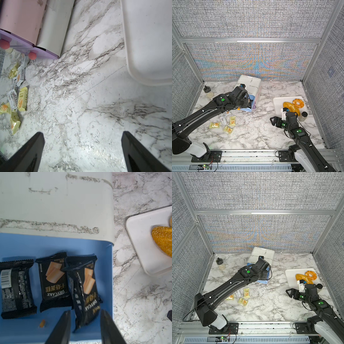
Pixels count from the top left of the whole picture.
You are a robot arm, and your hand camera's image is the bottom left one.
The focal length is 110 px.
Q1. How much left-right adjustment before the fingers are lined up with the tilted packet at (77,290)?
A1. left by 0.4 inches

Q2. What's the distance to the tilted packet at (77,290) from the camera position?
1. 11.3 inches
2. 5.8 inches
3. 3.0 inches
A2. 2

